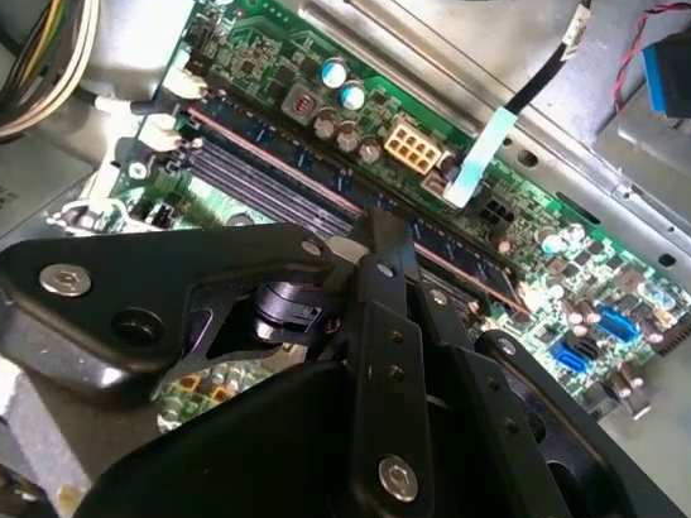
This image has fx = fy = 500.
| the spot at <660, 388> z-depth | 22 cm |
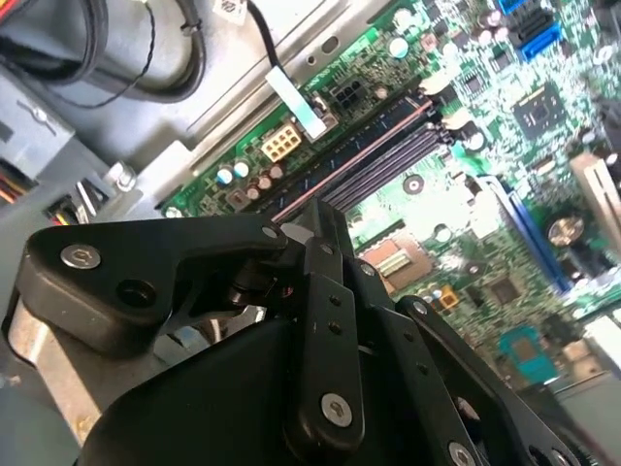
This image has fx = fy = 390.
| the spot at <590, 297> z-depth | 26 cm |
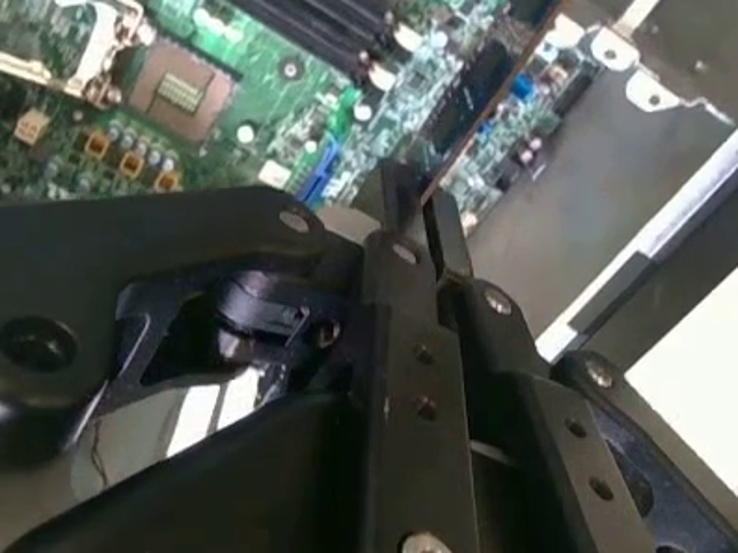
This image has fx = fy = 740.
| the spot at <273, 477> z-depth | 7 cm |
